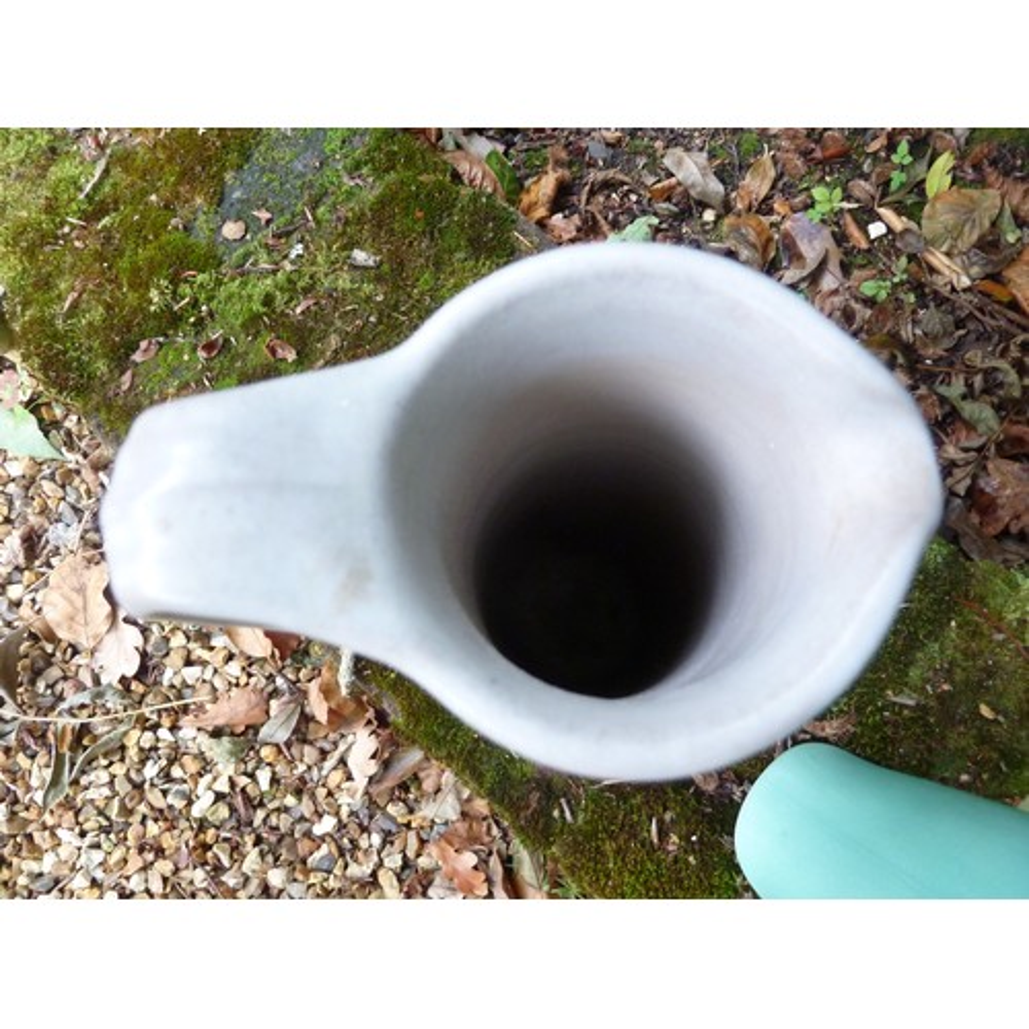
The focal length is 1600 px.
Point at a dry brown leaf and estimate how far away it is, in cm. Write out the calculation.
Position in the image: (79, 601)
Edges: (77, 554), (81, 647)
Apparent size = √((81 − 77)² + (647 − 554)²) = 93 px
True size ≈ 3.7 cm
Depth = focal length × true size / apparent size = 1600 × 3.7 / 93 = 63.7 cm
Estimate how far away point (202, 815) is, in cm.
62.1
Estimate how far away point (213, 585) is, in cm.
36.5
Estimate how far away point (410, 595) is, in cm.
37.0
